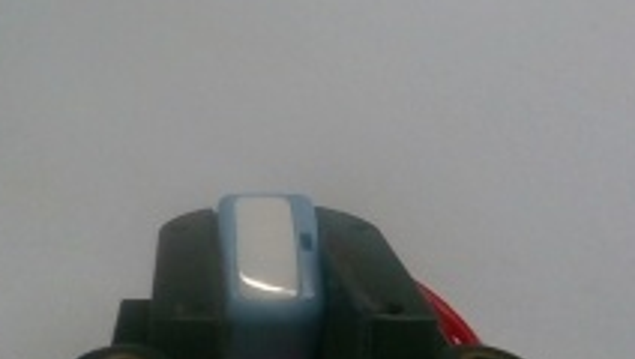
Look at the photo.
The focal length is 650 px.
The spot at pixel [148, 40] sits 9.1 inches from the camera.
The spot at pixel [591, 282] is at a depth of 6.9 inches.
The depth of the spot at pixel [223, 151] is 7.7 inches.
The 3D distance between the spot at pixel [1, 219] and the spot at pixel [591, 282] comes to 6.1 inches.
